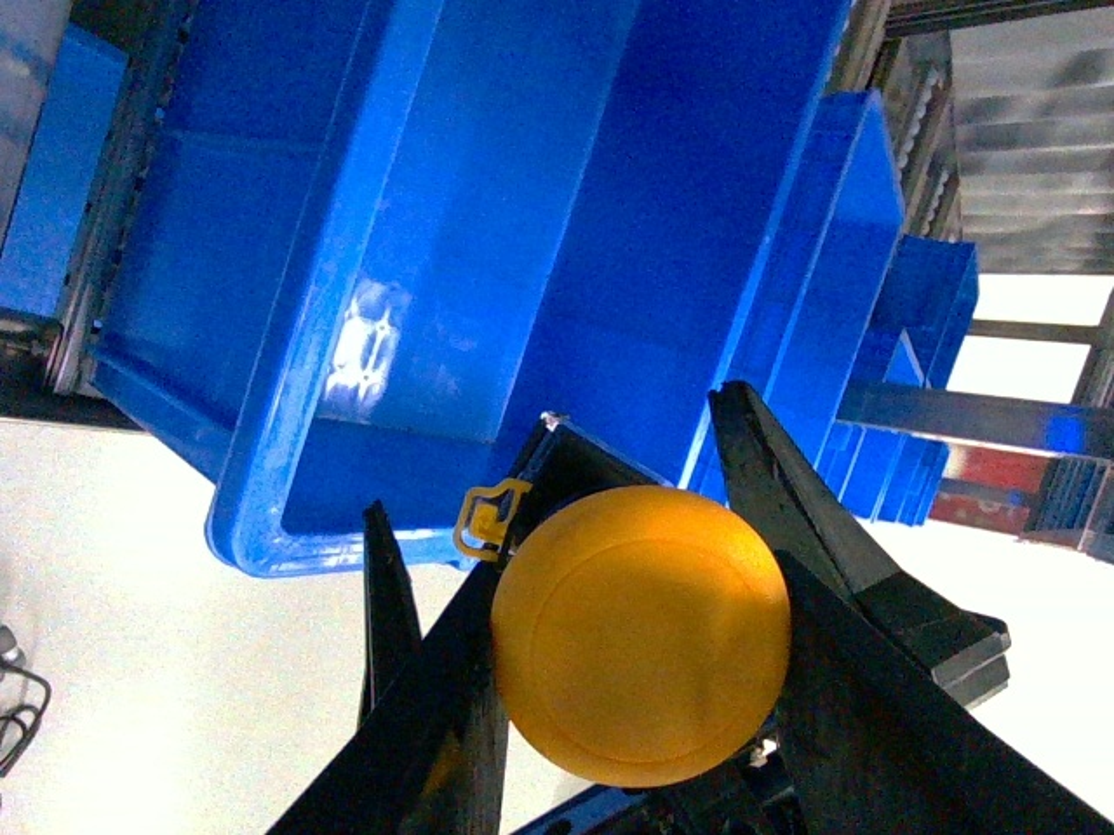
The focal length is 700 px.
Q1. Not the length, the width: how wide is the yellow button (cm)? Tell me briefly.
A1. Side to side, the width of the yellow button is about 3.5 cm.

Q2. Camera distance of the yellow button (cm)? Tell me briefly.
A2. From the lens, the yellow button is about 8.1 cm away.

